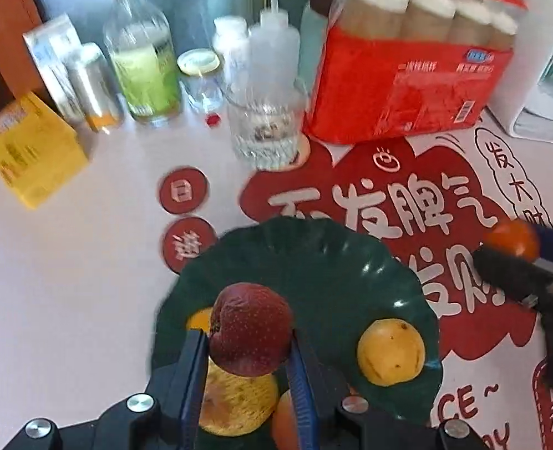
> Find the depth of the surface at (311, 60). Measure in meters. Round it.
approx. 0.36 meters
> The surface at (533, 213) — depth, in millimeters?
approx. 377 millimeters
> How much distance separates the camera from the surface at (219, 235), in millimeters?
approx. 329 millimeters
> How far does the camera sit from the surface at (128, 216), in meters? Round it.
approx. 0.34 meters
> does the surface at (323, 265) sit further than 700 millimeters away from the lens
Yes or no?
no
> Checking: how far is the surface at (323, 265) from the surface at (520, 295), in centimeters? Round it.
approx. 21 centimeters
